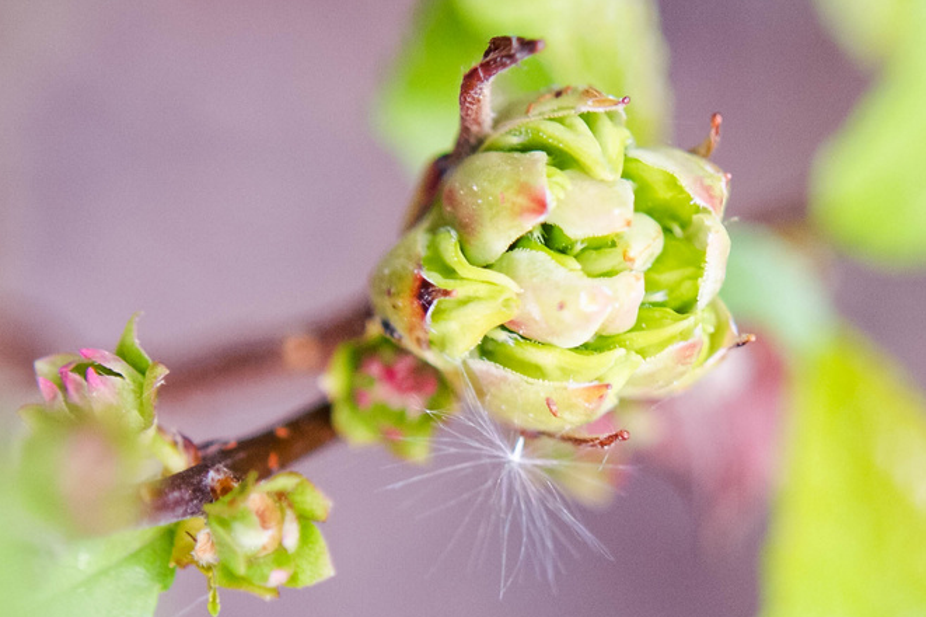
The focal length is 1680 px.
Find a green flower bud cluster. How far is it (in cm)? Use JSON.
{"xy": [566, 265], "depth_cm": 8.0}
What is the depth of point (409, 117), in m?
0.118
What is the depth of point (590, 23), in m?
0.106
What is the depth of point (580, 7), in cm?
10.5
